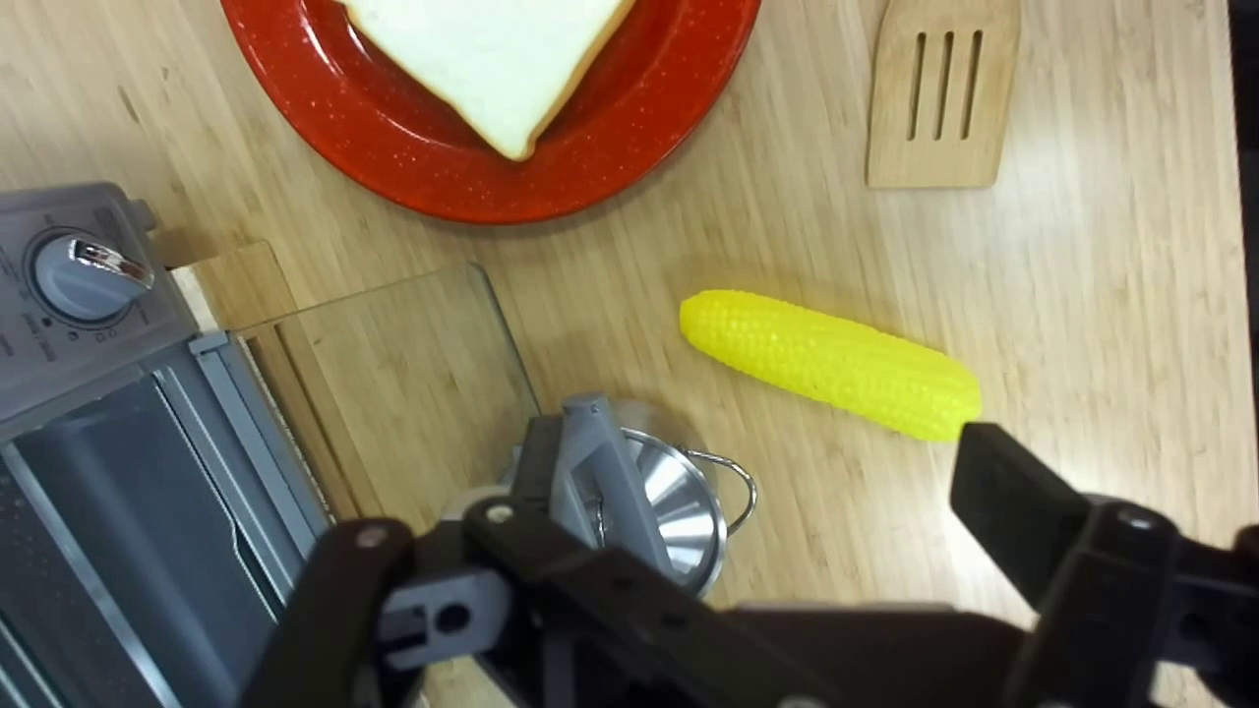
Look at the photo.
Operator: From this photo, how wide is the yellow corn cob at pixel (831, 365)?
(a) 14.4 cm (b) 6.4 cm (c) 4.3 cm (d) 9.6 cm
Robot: c
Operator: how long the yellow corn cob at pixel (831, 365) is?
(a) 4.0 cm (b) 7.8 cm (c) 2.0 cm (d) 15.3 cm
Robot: d
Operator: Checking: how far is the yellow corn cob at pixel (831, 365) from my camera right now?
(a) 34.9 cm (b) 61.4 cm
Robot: a
